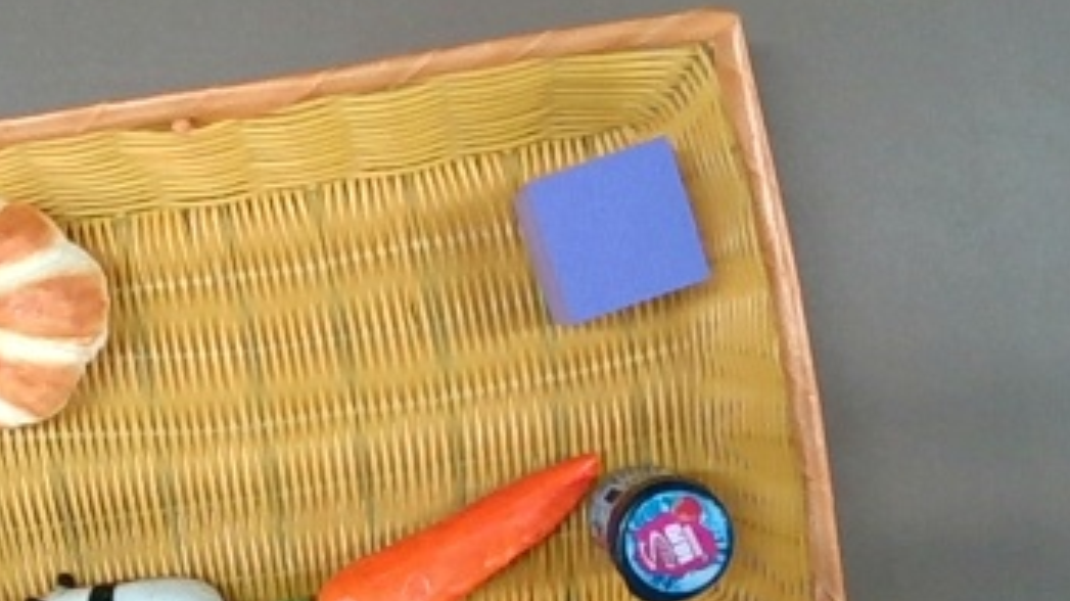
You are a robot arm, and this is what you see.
If a strip of tape covers one side edge of the picture far enough to hide the croissant but not the block @ 608,228, which edge is it on: right or left?
Left.
Would pulling the croissant toward the block @ 608,228 mean dragging it to the left in the image?
No.
Comparing the block @ 608,228 with the yellow-orange woven tray @ 335,360, is it an error to call the block @ 608,228 the larger one?
Yes.
If the length of the yellow-orange woven tray @ 335,360 is found by multiplying the length of the block @ 608,228 by some factor, would a factor smaller than 1 be wrong?
Yes.
